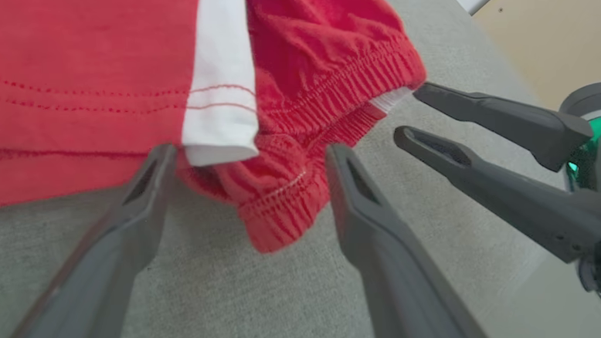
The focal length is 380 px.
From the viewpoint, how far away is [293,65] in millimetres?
145

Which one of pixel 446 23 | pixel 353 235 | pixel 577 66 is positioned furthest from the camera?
pixel 577 66

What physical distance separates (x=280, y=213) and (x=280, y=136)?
2.7 cm

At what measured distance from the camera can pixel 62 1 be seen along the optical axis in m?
0.094

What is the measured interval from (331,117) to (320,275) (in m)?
0.073

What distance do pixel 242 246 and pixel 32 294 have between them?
0.243 ft

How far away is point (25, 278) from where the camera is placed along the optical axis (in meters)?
0.104

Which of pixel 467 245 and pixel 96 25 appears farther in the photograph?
pixel 467 245

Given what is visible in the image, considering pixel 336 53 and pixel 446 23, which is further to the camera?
pixel 446 23

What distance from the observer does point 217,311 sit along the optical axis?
14.1 centimetres

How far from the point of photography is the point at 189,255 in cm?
13.9

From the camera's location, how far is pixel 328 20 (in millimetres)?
152

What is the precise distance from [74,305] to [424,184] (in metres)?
0.221

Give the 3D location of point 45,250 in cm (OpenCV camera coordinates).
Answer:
(-7.7, 2.5, 10.9)

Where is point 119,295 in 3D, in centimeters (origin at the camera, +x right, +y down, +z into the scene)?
(-3.4, 2.4, 7.1)

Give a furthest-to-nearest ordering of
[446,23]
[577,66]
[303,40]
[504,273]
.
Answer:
[577,66] > [446,23] > [504,273] > [303,40]

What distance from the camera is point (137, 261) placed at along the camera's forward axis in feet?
0.259

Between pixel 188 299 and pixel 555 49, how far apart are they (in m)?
1.489

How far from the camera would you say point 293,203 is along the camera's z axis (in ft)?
0.388

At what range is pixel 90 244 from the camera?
0.070 metres

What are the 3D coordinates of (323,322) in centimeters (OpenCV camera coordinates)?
(0.9, 6.5, 17.6)

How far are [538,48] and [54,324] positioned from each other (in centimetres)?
155.0

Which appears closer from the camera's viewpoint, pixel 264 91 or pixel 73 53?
pixel 73 53
